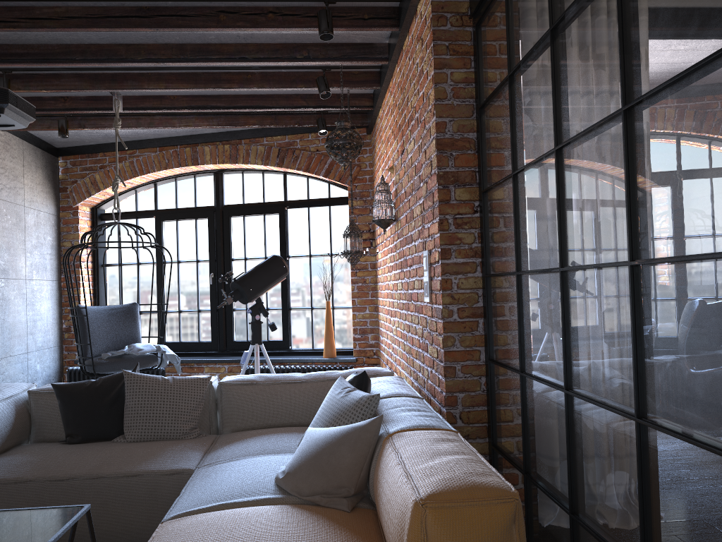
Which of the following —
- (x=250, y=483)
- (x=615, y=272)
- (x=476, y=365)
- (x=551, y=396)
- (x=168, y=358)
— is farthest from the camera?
(x=168, y=358)

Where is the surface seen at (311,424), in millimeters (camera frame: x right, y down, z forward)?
(-220, 670, 2808)

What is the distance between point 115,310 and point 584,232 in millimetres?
4142

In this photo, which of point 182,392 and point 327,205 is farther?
point 327,205

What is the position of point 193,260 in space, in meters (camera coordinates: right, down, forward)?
(-1.74, -0.15, 6.48)

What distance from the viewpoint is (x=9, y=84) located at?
4.27 metres

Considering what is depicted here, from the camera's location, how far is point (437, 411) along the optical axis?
2992 millimetres

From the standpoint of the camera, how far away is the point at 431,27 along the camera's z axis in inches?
113

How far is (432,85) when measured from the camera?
113 inches

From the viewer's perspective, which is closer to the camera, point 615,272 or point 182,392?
point 615,272

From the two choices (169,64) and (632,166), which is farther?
(169,64)

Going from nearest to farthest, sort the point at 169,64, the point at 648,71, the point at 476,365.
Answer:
the point at 648,71
the point at 476,365
the point at 169,64

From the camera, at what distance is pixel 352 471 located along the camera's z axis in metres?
2.25

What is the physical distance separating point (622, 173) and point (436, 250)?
54.7 inches

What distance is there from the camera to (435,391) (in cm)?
303

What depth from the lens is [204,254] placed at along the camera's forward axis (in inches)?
1716

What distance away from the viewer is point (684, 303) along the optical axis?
1310 mm

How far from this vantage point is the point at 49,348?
618 cm

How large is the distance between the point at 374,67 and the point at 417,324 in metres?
1.98

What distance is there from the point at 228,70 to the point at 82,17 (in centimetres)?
120

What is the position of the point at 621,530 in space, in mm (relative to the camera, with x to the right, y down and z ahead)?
(675, 660, 1619)

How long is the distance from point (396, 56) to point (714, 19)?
9.27 ft

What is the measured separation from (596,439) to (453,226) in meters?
1.30
